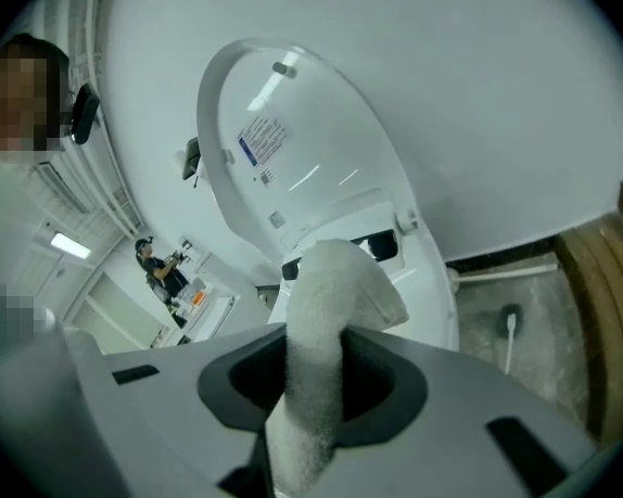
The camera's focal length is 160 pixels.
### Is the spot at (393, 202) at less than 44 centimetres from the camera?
yes

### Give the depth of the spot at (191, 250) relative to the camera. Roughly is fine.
212 centimetres

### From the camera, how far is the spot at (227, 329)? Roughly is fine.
87 centimetres

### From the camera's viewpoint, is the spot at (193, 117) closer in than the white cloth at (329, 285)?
no

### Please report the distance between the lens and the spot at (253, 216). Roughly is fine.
45 centimetres

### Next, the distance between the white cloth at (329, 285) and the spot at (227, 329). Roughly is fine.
104 centimetres

